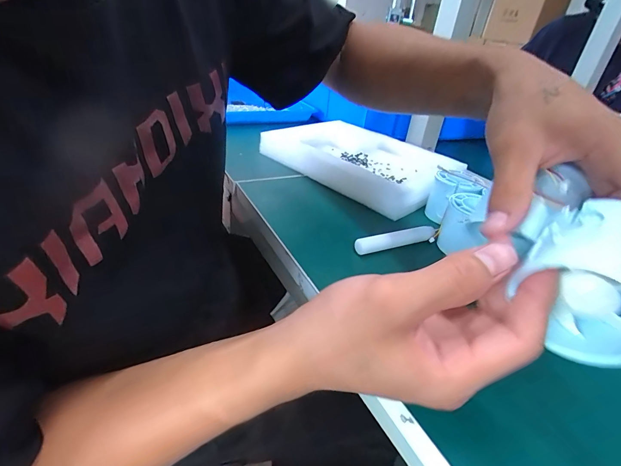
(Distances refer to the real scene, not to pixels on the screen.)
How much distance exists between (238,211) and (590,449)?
1.275 feet

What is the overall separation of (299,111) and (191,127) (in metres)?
0.503

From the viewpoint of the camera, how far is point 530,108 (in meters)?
0.197

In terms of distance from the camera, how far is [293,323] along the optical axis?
0.177 m

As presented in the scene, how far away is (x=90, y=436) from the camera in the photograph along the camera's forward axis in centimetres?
19.4

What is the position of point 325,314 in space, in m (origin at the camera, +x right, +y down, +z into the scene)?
(0.007, 0.040, 0.165)

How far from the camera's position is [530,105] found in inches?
7.76

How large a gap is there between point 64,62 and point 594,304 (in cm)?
25.6

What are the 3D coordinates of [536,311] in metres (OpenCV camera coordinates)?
(0.097, 0.034, 0.147)

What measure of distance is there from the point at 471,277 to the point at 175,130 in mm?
224

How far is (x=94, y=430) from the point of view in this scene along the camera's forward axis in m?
0.196

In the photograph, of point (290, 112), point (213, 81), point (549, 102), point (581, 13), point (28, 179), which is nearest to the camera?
point (28, 179)

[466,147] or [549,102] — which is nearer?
[549,102]

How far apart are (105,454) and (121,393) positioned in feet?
0.100

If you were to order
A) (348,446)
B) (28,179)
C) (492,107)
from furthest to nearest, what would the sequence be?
(348,446), (492,107), (28,179)

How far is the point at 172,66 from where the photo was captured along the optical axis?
23.2 centimetres

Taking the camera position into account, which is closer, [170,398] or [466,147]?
[170,398]

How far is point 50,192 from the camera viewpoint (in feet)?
0.515

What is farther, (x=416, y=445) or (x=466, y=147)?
(x=466, y=147)

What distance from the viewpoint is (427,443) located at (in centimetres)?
19.2

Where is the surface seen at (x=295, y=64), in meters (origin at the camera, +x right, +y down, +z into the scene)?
(-0.015, -0.167, 0.339)

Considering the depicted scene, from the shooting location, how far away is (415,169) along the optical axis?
0.502 meters

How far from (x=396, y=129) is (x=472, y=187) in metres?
0.306
